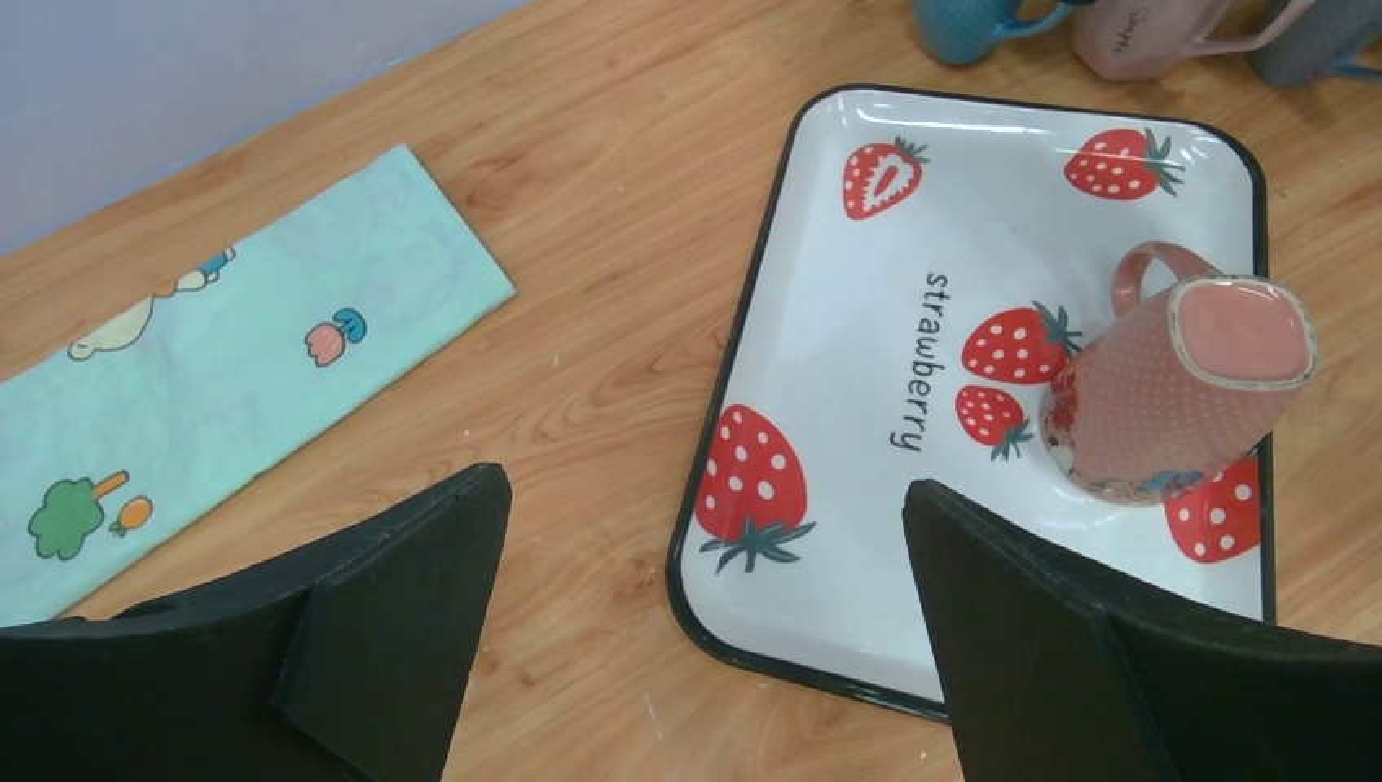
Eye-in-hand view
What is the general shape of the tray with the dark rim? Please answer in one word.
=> Rectangular
Which is nearest the camera out of the strawberry tray near 817,245 and the pink mug near 1180,393?
=> The closer one is the pink mug.
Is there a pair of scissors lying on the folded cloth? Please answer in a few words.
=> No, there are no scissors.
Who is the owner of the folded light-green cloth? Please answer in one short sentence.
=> The photo does not show who owns the cloth, so I cannot tell.
From the image, estimate how long the pink mug near 1180,393 really is. A rough figure will do.
=> 4 inches, roughly.
